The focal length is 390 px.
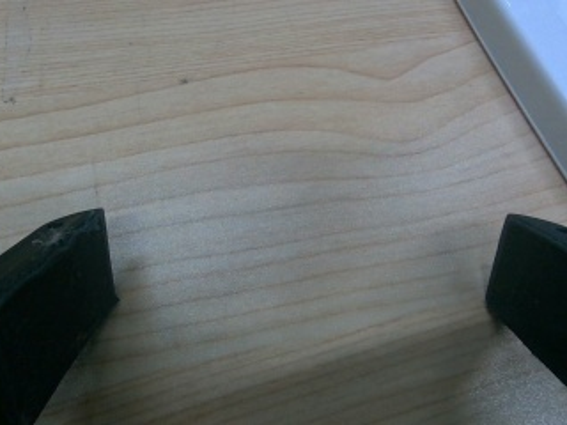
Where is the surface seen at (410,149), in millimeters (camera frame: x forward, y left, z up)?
(116, -38, 19)

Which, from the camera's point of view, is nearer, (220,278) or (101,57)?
(220,278)

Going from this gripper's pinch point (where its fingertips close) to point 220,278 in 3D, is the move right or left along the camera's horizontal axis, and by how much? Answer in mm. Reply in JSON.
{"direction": "left", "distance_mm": 20}

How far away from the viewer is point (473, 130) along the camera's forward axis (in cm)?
12.0

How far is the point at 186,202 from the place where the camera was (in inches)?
4.16

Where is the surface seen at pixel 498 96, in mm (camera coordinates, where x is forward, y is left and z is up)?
(126, -69, 37)

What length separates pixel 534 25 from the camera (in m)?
0.131

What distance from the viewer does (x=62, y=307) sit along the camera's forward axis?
0.221 feet

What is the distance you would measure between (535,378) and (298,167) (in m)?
0.078

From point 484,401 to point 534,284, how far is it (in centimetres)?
3.2

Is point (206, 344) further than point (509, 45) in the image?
No

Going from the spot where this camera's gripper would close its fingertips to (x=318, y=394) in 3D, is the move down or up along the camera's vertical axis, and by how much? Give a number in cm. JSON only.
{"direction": "down", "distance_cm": 3.4}

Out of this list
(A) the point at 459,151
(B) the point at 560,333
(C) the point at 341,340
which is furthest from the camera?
(A) the point at 459,151

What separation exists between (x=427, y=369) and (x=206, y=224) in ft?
0.214

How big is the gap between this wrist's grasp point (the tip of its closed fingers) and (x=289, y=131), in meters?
0.032

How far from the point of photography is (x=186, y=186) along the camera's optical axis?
0.108 metres

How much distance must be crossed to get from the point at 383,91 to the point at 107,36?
0.316 ft

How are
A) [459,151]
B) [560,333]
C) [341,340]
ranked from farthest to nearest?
[459,151], [341,340], [560,333]

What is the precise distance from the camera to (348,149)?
0.115m

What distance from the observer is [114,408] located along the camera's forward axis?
0.276 feet

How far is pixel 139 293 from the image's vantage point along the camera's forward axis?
0.095 m

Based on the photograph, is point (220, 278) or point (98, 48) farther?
point (98, 48)

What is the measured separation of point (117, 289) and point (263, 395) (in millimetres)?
44

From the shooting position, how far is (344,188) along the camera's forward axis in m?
0.110

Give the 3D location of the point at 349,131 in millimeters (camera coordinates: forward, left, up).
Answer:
(118, -20, 24)

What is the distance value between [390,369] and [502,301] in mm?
29

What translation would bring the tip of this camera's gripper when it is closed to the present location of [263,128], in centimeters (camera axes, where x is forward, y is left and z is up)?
(0.3, 1.0, 3.3)
